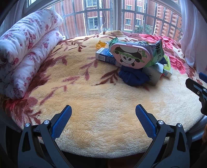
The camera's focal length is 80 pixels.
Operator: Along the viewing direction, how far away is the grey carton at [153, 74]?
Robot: 0.203 m.
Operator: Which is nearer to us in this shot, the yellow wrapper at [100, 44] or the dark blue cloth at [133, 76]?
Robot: The dark blue cloth.
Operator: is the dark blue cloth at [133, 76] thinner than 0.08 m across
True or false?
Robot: True.
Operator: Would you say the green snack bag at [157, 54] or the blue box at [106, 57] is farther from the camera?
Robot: The blue box.
